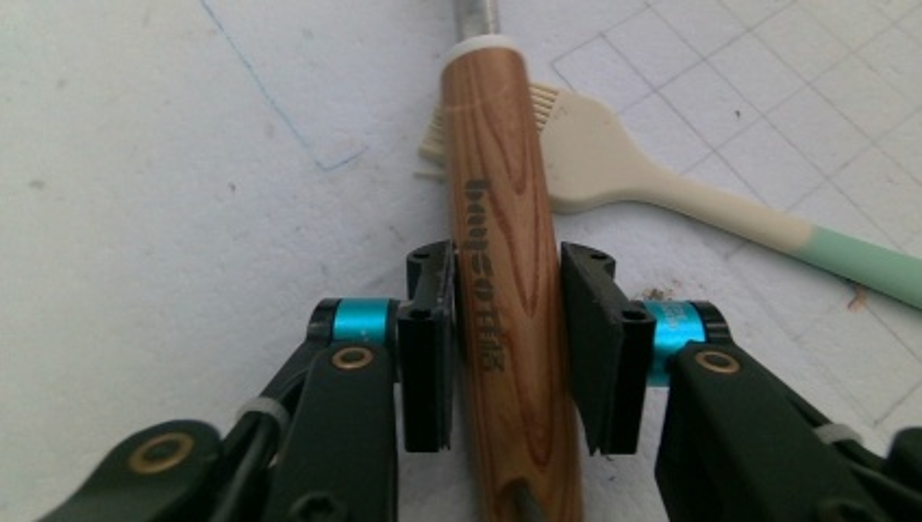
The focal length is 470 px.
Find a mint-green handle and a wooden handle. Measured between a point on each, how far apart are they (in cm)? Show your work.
Mint-green handle: at (881, 268), depth ≈ 11.1 cm
Wooden handle: at (520, 403), depth ≈ 7.8 cm
Offset in the image plane ≈ 9.3 cm
Depth offset = 11.1 - 7.8 = 3.3 cm
Total distance = sqrt(offset in the image plane^2 + depth offset^2) = sqrt(9.3^2 + 3.3^2) = 9.9 cm
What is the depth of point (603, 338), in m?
0.070
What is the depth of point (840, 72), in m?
0.136
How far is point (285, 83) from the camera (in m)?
0.130
